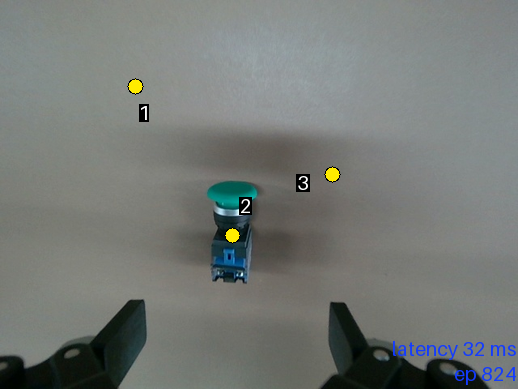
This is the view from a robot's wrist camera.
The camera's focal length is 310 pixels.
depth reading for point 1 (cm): 25.1
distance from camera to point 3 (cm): 26.1
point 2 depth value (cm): 25.0
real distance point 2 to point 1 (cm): 14.3
